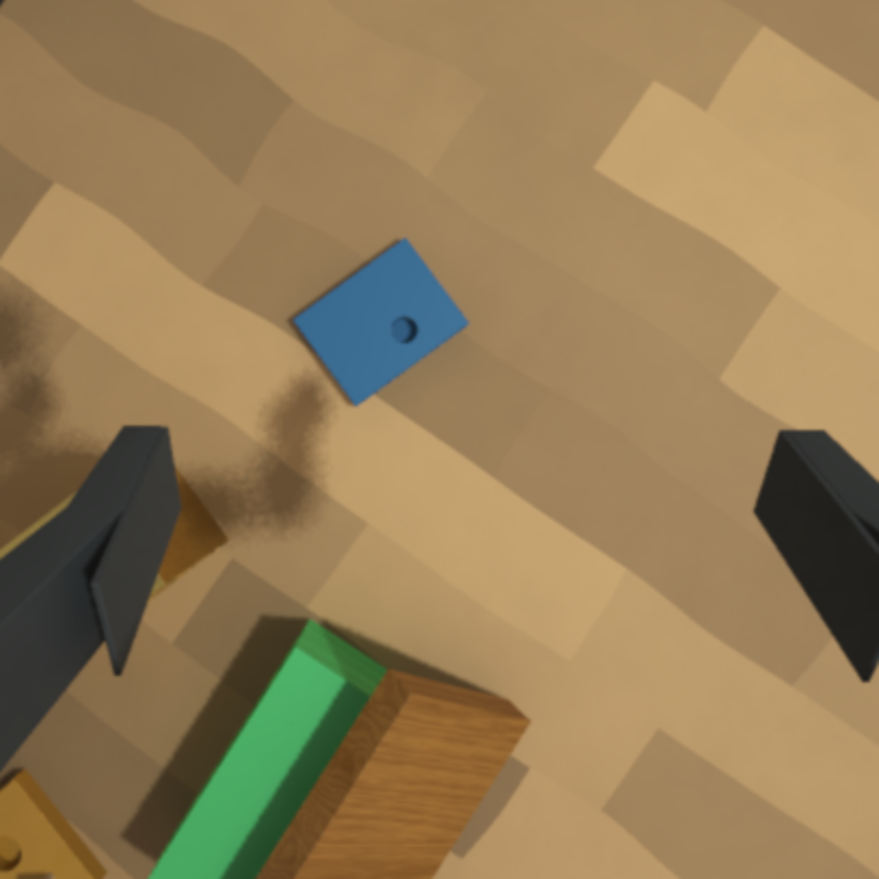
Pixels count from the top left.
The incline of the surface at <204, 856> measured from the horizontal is 0 degrees.
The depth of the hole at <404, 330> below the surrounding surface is 0.8 cm.
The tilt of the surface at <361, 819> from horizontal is 45 degrees.
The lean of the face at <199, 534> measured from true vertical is 0 degrees.
